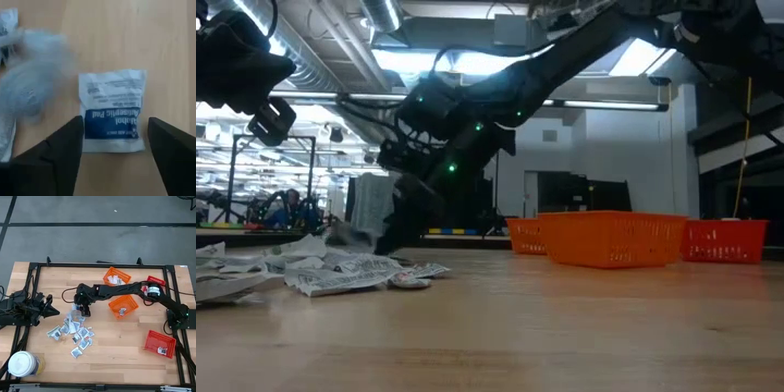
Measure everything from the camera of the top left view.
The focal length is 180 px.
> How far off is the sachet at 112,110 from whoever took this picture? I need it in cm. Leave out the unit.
11.0
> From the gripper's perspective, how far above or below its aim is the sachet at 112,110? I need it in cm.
up 1.0
